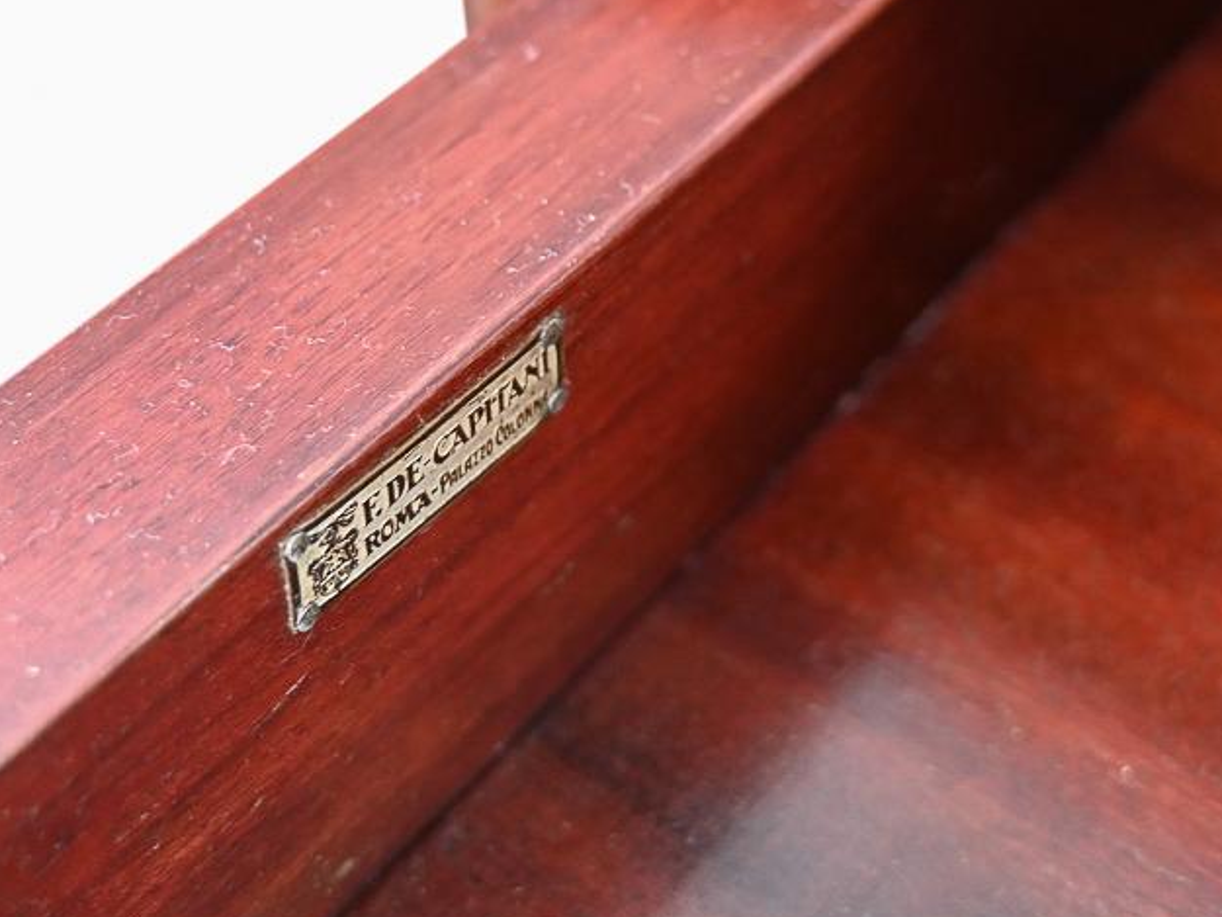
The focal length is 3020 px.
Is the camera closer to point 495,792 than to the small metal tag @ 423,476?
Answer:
no
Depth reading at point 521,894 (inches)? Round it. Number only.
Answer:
15
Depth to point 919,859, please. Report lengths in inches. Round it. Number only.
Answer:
15
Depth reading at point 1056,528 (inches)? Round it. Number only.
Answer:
17
